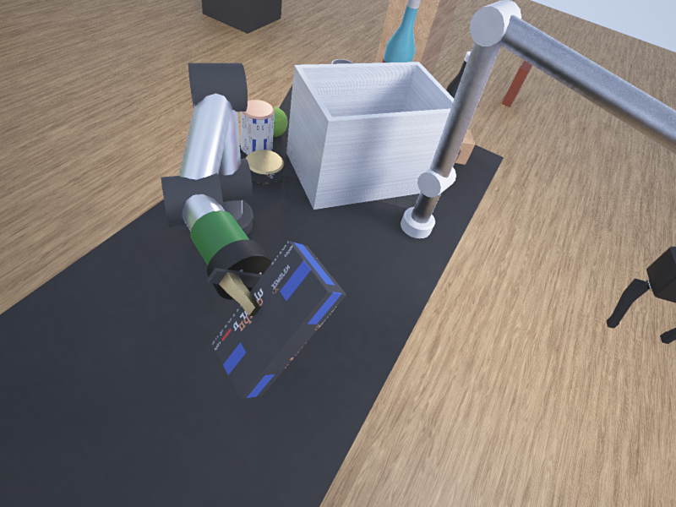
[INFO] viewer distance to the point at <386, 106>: 102.5 cm.
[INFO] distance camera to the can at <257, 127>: 93.7 cm.
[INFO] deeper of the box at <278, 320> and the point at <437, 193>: The point at <437, 193>.
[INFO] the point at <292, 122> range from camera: 94.6 cm.
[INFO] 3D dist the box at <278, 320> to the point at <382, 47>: 233.9 cm.
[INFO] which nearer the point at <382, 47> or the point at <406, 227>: The point at <406, 227>.
